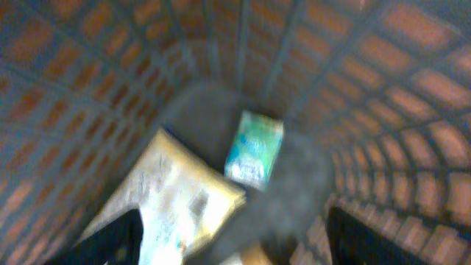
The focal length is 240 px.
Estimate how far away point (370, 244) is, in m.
0.066
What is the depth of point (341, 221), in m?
0.083
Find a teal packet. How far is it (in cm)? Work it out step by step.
Pixel: (259, 135)
Opposite edges: (243, 183), (265, 117)
Span in pixels = sqrt((265 - 243)**2 + (183 - 117)**2) = 70 px
Physical span ~ 8.8 cm
Distance from the camera = focal length * physical span / span in pixels = 240 * 8.8 / 70 = 30.2 cm
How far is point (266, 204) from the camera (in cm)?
29.4
